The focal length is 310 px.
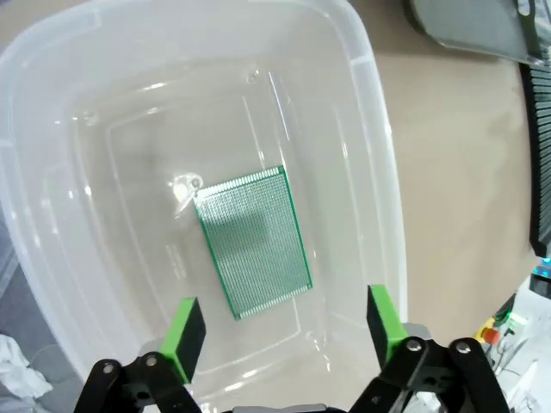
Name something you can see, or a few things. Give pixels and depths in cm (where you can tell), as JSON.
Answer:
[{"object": "green board", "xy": [253, 242], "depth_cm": 26.9}, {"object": "clear box", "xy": [103, 111]}]

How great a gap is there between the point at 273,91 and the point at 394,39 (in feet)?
0.553

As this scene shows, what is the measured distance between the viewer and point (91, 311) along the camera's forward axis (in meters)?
0.223

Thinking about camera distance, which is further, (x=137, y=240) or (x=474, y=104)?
(x=474, y=104)

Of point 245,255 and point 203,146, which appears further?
point 245,255

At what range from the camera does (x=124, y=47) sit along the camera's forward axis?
201 mm

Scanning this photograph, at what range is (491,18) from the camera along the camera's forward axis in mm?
357

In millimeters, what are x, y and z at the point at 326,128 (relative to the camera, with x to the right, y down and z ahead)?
(38, -61, 224)

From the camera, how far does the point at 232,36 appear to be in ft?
0.762

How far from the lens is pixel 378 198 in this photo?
200 millimetres

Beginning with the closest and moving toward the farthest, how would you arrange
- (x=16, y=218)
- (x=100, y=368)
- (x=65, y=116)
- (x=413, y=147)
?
(x=100, y=368) < (x=16, y=218) < (x=65, y=116) < (x=413, y=147)

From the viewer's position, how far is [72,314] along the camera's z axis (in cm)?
21.5

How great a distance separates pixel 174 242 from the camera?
0.799ft

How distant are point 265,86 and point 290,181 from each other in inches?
3.38

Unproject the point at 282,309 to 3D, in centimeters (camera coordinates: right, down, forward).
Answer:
(0.7, 9.5, 29.2)

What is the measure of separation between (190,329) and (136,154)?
15.2cm

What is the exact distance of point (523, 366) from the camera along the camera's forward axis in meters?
0.951

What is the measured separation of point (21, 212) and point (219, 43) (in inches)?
8.09
